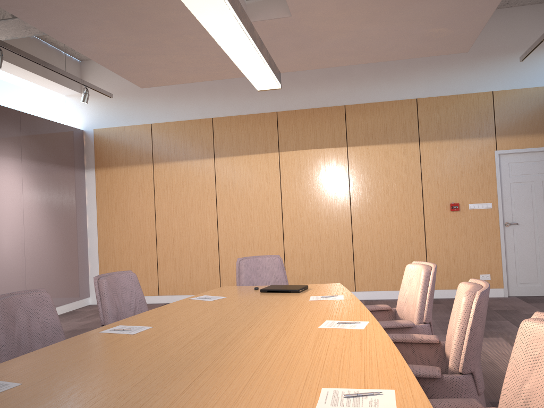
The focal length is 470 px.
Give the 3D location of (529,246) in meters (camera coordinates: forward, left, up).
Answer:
(6.89, -3.76, -0.62)

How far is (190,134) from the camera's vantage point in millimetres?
7862

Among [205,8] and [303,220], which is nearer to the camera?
[205,8]

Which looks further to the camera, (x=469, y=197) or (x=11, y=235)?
(x=469, y=197)

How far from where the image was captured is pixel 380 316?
3539mm

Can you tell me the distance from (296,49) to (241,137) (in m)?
2.87

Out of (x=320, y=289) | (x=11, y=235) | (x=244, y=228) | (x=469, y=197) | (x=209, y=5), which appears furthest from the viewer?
(x=244, y=228)

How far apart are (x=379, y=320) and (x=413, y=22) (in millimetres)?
2785

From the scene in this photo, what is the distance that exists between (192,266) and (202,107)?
2.65 metres

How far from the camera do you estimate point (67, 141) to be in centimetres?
778

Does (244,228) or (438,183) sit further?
(244,228)

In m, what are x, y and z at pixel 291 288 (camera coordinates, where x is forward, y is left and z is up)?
(3.60, -0.15, -0.65)

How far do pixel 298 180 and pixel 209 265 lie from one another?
202cm

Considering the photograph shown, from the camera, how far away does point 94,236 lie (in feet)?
26.8

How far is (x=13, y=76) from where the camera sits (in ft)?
23.3

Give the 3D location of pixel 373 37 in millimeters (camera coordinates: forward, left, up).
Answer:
(4761, -1023, 1683)

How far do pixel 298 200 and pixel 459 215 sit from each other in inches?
95.5

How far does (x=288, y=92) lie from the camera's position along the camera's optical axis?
757 centimetres

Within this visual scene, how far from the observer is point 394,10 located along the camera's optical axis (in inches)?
163

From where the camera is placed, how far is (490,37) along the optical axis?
7.02 metres

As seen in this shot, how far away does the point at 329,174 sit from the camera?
24.3ft

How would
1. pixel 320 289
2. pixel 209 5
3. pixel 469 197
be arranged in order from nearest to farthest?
pixel 209 5 → pixel 320 289 → pixel 469 197

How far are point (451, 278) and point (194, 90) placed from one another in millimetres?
5052
